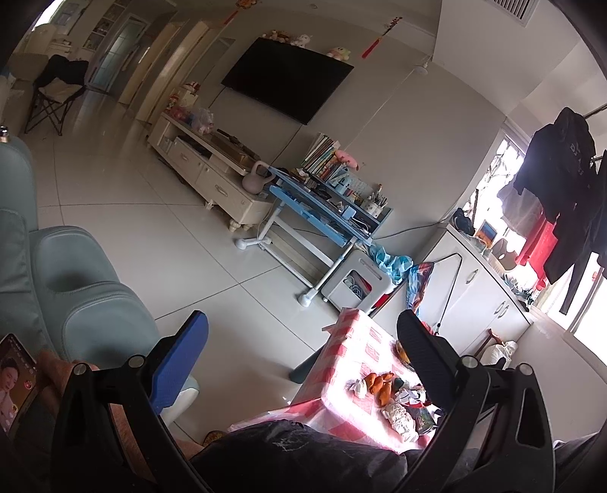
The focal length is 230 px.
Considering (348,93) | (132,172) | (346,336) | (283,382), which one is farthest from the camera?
(348,93)

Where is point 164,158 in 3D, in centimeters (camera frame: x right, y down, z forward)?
(-131.6, -84.1, 184.5)

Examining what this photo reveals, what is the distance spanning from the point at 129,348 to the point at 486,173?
243.1 cm

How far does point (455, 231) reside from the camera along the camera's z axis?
130.1cm

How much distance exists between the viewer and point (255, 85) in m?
1.798

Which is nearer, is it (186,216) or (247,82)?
(186,216)

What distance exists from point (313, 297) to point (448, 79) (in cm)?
213.4

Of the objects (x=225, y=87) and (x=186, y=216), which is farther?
(x=225, y=87)

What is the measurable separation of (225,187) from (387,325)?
1.529 meters

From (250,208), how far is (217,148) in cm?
61.4

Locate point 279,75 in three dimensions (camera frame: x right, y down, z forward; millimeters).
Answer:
(-201, -1560, 1709)

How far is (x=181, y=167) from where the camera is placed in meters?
1.767

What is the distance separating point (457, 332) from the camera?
134.7cm

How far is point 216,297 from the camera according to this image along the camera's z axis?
1.029 meters

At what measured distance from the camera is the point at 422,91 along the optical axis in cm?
139.5

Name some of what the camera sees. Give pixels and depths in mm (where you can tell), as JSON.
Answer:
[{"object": "table", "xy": [352, 341], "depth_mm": 582}, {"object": "TV cabinet", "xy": [205, 170], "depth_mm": 1678}, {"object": "blue desk", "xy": [323, 212], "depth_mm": 1372}, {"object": "grey armchair", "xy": [68, 288]}]

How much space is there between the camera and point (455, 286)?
132.6 centimetres

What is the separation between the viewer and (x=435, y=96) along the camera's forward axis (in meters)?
1.369
